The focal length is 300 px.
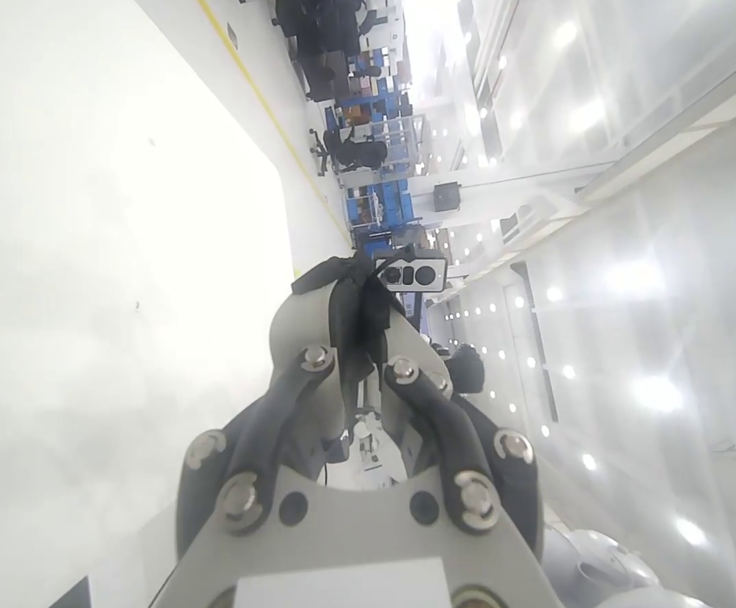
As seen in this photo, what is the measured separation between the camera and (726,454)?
11.357 ft

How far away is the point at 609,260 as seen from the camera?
15.443 ft

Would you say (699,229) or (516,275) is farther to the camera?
(516,275)

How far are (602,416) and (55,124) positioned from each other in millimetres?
6620

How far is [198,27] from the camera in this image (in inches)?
69.68

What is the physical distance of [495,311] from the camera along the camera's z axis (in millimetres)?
7629

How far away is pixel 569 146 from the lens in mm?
4761

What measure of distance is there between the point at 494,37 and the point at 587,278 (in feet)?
16.022

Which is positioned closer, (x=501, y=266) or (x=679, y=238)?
(x=679, y=238)

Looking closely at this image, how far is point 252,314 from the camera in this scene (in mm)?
573

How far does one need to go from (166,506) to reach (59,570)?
103 millimetres

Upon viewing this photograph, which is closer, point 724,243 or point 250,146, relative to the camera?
point 250,146

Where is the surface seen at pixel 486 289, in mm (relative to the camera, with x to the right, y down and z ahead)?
(2998, -396, 7663)

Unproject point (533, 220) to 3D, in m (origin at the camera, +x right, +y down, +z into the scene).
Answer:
(3.139, -1.601, 5.694)

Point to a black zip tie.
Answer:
(374, 308)

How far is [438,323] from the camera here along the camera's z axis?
8006 mm

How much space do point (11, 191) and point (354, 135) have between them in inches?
217.26

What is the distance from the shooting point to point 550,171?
526.1 centimetres
